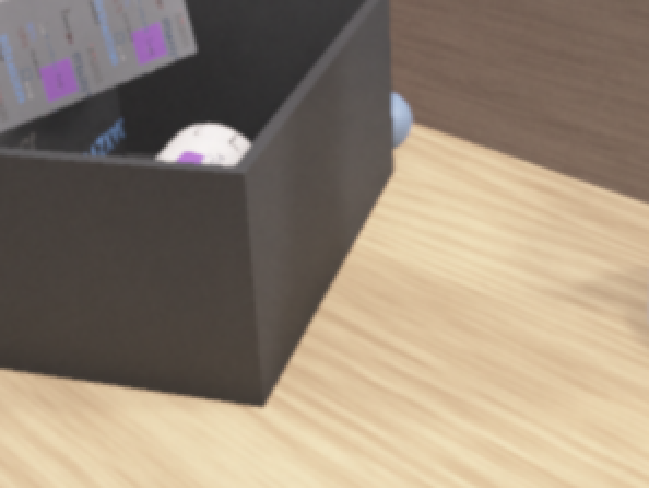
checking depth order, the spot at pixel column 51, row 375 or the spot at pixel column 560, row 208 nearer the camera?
the spot at pixel column 51, row 375
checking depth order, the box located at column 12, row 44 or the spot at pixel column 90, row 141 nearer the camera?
the box located at column 12, row 44
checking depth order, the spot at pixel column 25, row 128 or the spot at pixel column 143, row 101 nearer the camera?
the spot at pixel column 25, row 128
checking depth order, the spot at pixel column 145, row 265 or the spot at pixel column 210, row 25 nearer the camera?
the spot at pixel column 145, row 265
